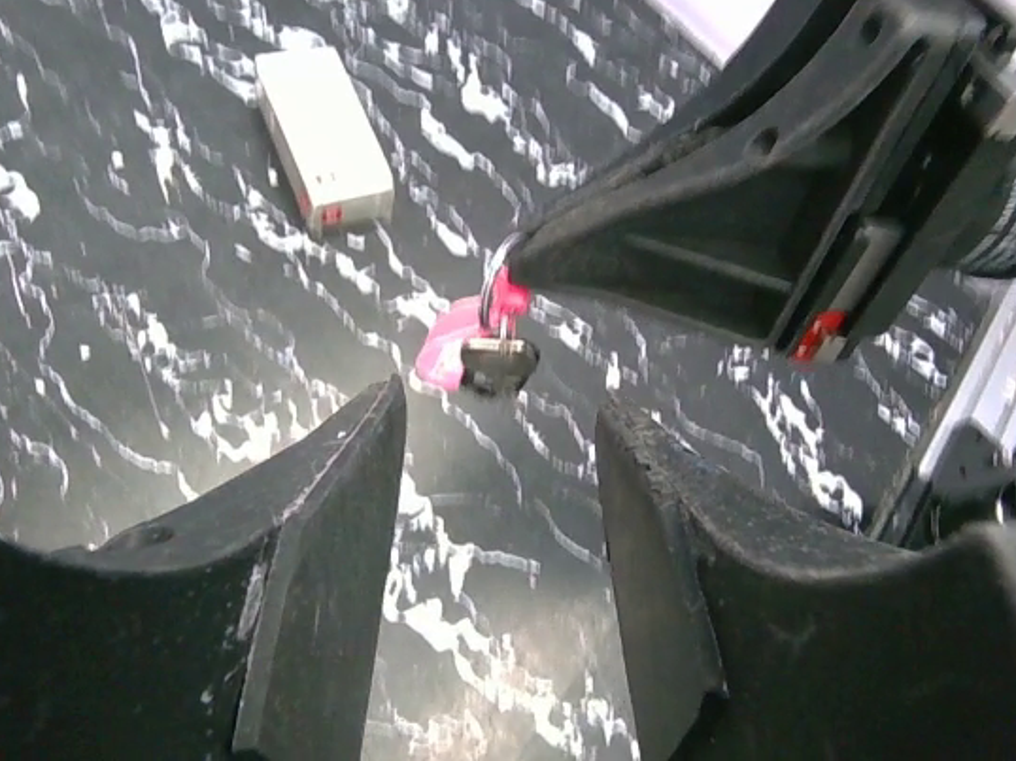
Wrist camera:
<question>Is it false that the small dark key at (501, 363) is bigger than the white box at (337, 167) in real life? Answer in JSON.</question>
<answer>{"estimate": "yes"}</answer>
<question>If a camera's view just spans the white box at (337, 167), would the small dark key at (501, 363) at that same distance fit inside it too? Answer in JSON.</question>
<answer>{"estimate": "yes"}</answer>
